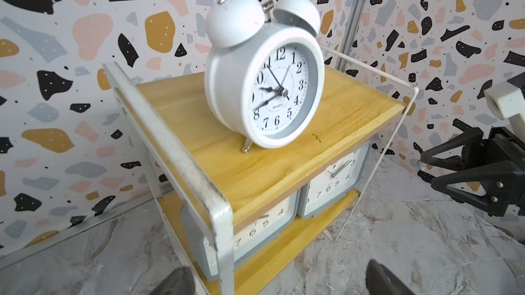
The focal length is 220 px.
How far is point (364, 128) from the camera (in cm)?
23.2
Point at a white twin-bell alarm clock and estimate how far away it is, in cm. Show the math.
Position in the image: (263, 81)
Endpoints: (210, 52), (321, 52)
Apparent size = 321 - 210 = 111 px
Actual size ≈ 7.6 cm
Depth = focal length × actual size / apparent size = 220 × 7.6 / 111 = 15.1 cm
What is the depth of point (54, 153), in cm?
37.1
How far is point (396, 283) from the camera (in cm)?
7.7
